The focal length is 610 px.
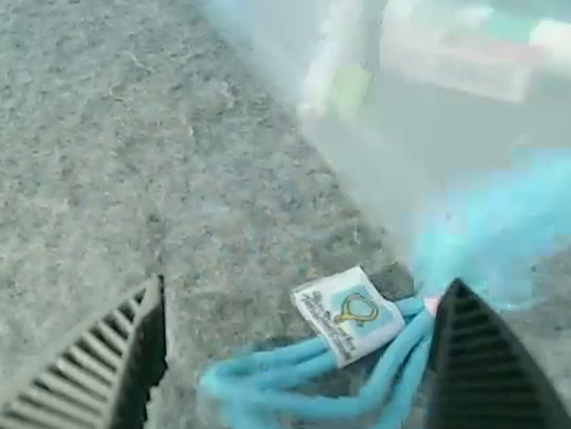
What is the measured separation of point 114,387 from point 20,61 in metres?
0.23

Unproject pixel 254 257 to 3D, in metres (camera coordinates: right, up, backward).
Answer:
(-0.011, -0.015, -0.216)

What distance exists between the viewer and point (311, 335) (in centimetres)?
20.0

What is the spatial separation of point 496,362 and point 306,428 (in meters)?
0.10

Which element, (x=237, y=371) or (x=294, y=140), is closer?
(x=237, y=371)

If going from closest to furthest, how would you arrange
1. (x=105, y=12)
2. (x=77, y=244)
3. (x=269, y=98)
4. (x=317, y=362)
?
1. (x=317, y=362)
2. (x=77, y=244)
3. (x=269, y=98)
4. (x=105, y=12)

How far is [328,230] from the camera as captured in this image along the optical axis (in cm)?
22.0

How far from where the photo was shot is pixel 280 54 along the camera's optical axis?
269 mm

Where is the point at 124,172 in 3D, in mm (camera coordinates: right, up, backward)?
(-65, 17, -238)

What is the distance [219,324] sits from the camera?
0.20 meters

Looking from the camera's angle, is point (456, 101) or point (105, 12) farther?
point (105, 12)

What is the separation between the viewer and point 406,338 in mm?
195

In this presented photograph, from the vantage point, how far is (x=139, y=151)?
0.24 m

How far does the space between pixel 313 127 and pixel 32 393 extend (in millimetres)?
173

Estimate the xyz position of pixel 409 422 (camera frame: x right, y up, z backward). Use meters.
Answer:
(0.036, -0.061, -0.185)

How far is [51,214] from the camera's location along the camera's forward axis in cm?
22.9

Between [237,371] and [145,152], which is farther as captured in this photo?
[145,152]

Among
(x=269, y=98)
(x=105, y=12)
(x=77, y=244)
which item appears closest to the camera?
(x=77, y=244)

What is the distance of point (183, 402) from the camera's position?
0.19 metres

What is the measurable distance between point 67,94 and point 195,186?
81mm

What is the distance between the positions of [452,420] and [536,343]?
0.12 metres

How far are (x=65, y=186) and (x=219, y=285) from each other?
0.08 m

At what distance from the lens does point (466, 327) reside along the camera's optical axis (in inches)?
4.45
